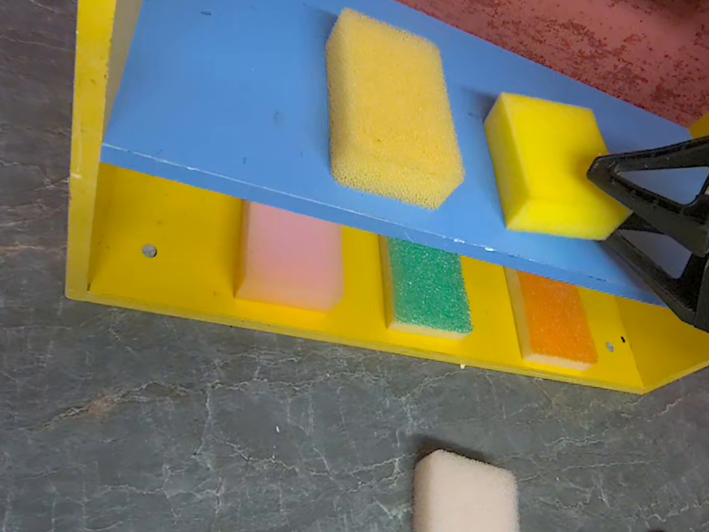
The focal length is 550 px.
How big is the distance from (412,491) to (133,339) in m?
0.212

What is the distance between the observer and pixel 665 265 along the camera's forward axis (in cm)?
35.4

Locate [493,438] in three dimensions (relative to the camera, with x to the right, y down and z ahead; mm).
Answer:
(110, 127, 437)

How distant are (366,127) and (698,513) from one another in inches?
18.01

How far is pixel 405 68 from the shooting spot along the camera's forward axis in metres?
0.324

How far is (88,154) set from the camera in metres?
0.248

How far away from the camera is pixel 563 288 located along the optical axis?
0.509 m

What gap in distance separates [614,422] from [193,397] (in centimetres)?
37.6

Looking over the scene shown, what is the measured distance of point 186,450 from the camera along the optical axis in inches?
13.32

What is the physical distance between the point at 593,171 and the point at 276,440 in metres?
0.253

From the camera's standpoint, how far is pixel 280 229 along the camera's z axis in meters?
0.393

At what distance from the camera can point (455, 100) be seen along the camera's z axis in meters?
0.382

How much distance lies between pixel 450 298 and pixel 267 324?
15.0cm

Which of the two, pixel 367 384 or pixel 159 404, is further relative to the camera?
pixel 367 384

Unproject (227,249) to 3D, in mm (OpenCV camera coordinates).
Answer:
(-93, -12, 403)

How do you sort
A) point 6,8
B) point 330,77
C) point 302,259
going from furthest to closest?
point 6,8
point 302,259
point 330,77

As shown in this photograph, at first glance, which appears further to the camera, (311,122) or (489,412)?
(489,412)

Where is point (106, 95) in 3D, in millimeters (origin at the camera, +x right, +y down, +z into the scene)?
(-101, -65, 223)

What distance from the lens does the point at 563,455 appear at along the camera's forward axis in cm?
45.8

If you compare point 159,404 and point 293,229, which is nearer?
point 159,404

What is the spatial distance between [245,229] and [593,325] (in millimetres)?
353

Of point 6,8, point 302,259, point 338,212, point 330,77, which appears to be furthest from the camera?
point 6,8

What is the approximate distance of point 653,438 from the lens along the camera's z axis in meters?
0.512
